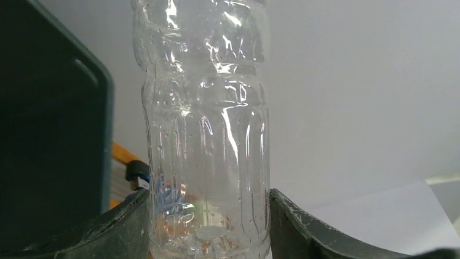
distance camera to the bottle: 10.8 centimetres
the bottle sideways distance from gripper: Left by 0.7 centimetres
